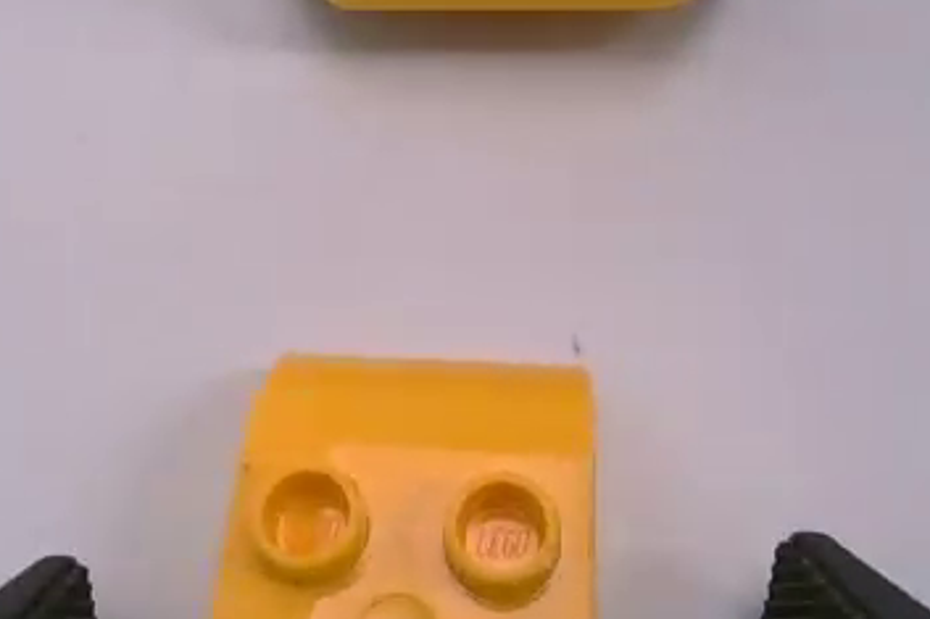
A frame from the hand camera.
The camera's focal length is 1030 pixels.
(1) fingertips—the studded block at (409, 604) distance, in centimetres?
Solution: 1.2
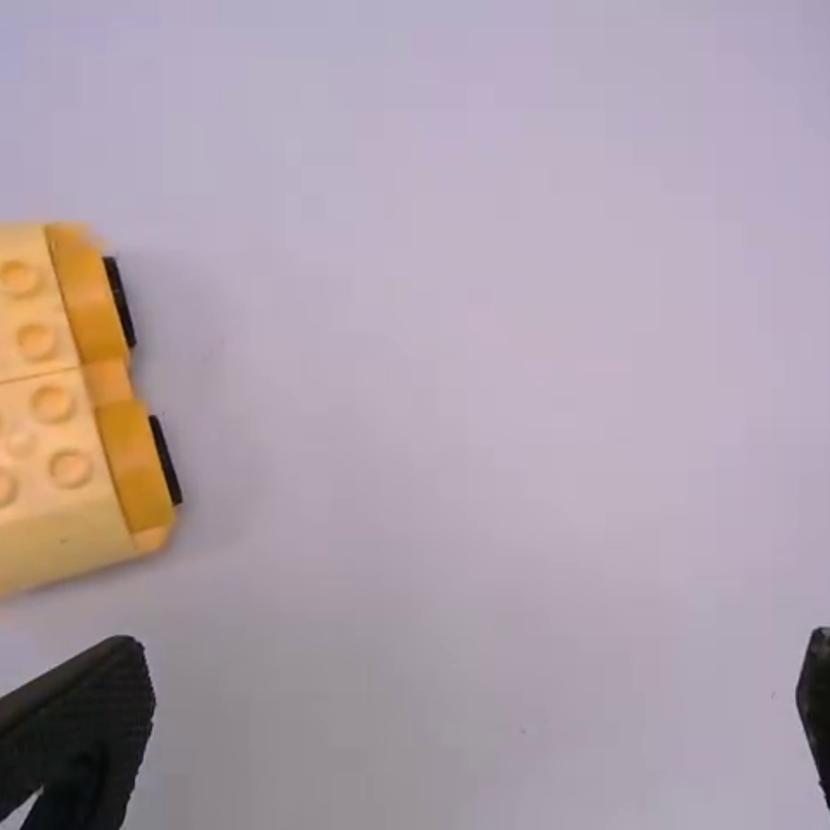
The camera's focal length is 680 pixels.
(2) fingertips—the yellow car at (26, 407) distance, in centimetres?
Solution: 12.8
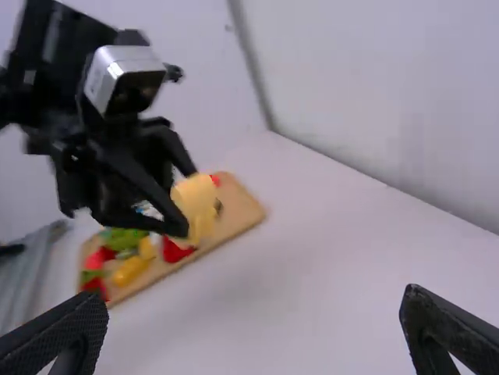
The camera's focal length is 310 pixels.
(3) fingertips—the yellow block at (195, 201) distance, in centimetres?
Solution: 13.9
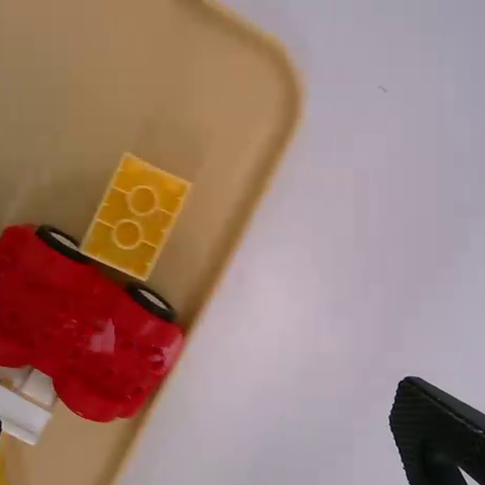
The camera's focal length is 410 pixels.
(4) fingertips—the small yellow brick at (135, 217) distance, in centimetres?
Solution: 10.4
